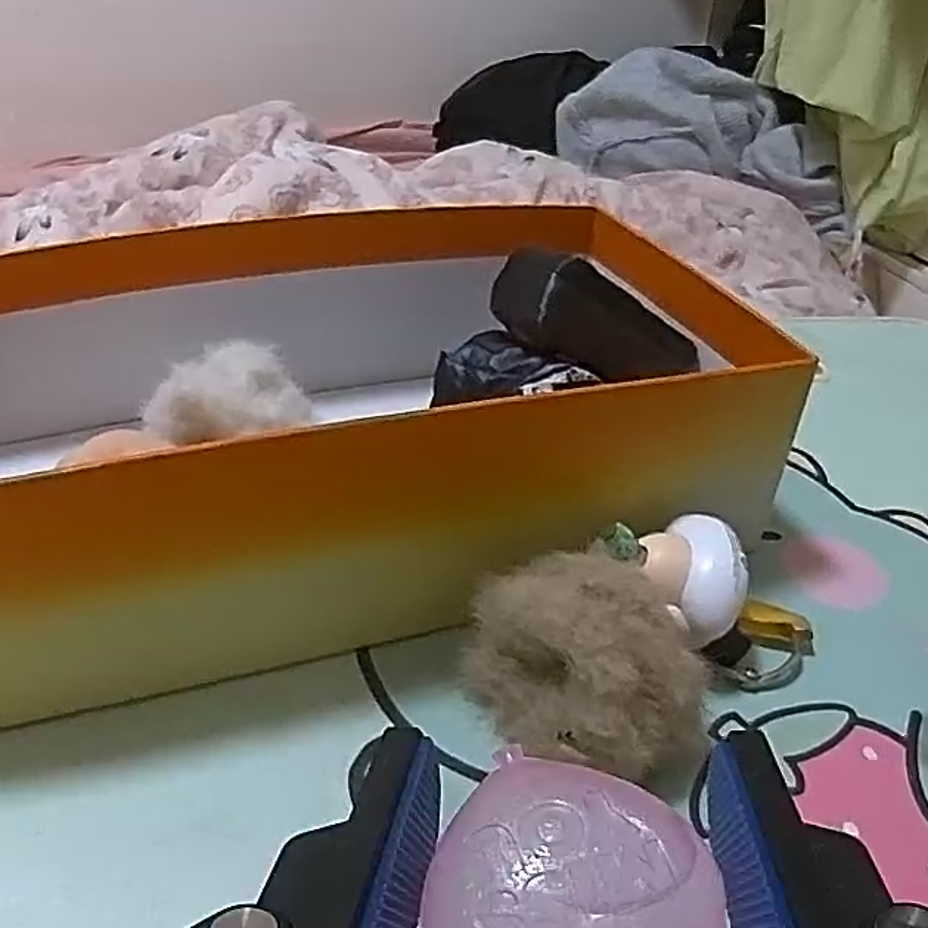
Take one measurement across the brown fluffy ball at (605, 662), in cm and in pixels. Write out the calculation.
Real size: about 5.5 cm
Opposite edges: (469, 625), (707, 690)
Size in pixels = sqrt((707 - 469)^2 + (690 - 625)^2) = 247 px
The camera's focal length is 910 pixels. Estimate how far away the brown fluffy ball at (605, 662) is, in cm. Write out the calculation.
Depth = focal length * real size / size in pixels = 910 * 5.5 / 247 = 20.3 cm
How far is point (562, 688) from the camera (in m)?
0.191
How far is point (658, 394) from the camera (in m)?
0.215
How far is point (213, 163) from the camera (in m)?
1.035
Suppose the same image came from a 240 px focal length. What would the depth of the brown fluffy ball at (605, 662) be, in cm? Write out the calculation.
Depth = focal length * real size / size in pixels = 240 * 5.5 / 247 = 5.3 cm
